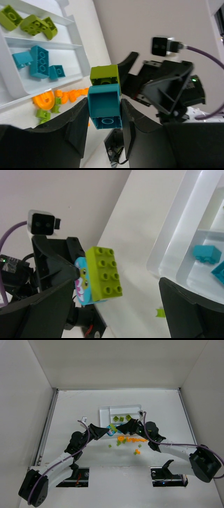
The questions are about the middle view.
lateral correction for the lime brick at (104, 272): left
